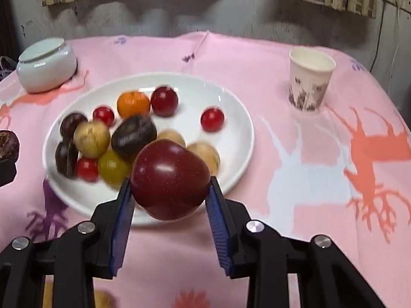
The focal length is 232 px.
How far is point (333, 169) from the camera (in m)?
0.220
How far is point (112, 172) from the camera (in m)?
0.217
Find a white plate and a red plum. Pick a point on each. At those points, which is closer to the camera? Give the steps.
White plate: pixel (235, 113), depth ≈ 28.7 cm
Red plum: pixel (171, 180), depth ≈ 9.9 cm
Depths: 9.9 < 28.7
Answer: red plum
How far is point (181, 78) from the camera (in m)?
0.355
